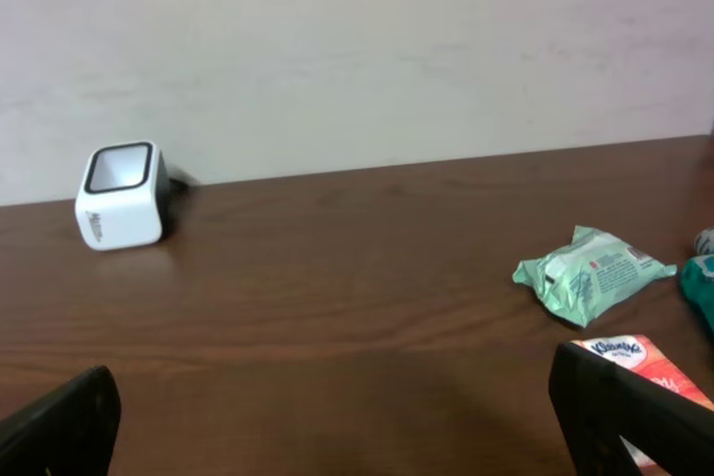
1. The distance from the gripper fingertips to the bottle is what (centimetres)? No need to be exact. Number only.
35
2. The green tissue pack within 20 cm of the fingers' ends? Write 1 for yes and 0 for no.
0
